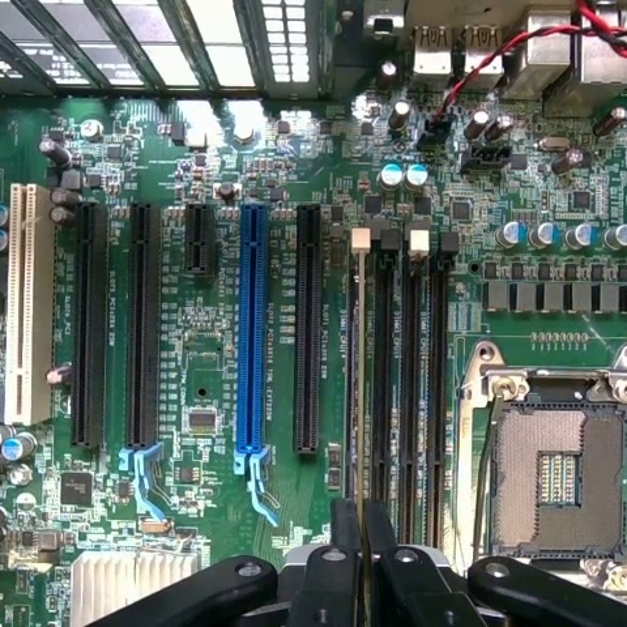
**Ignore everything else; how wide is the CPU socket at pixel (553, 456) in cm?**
5.0 cm

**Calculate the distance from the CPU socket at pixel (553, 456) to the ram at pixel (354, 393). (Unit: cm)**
7.9 cm

